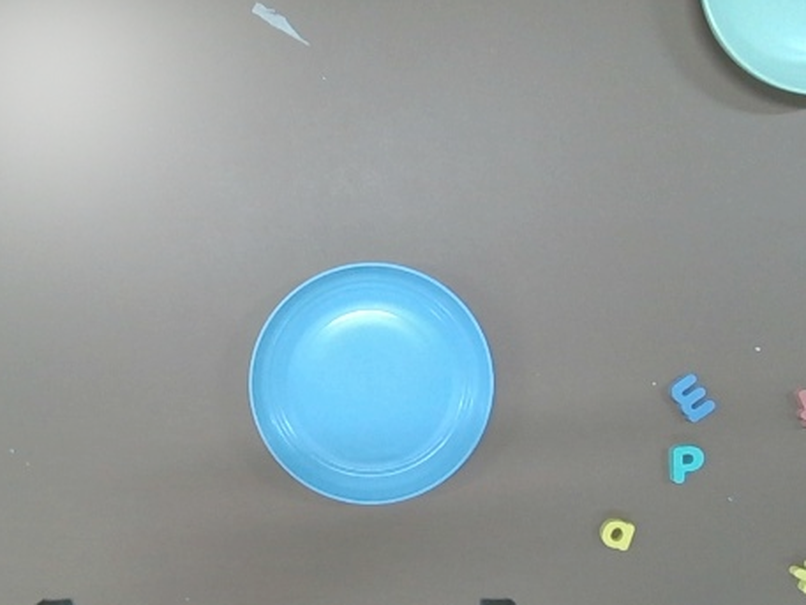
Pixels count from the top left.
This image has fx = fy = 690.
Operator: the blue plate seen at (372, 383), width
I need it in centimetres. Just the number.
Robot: 19.8
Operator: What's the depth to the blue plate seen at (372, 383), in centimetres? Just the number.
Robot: 57.2
